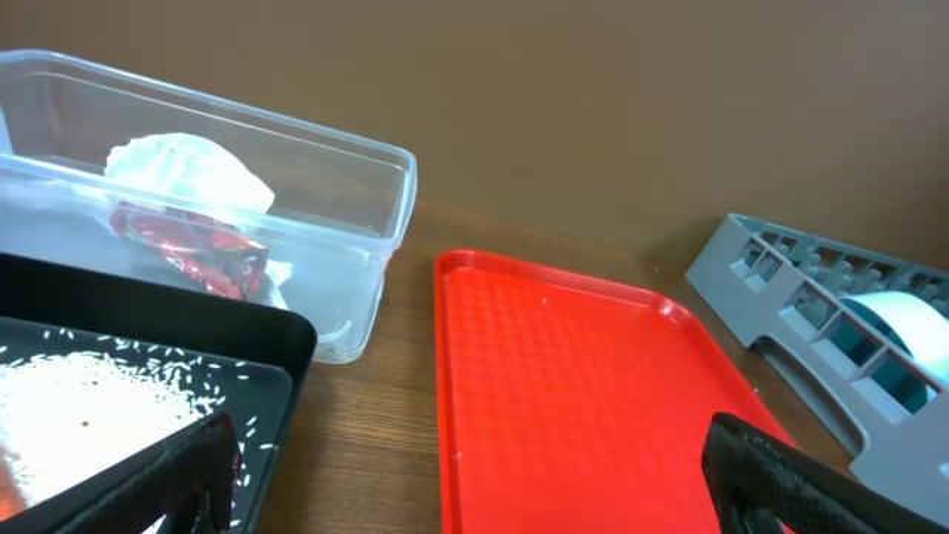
How far laterally do the gripper fingers have to travel to be aligned with the black tray @ (61, 301)?
[A] right: 0.246 meters [B] left: 0.246 meters
B
What is the depth gap between the gripper fingertips and the black tray @ (61, 301), along the approach direction only?
[A] 0.174 meters [B] 0.329 meters [C] 0.624 meters [D] 1.182 meters
A
How far are the tips of the gripper jaws from the red serving tray @ (587, 376)?
[A] 1.296 meters [B] 0.333 meters [C] 0.169 meters [D] 0.656 meters
B
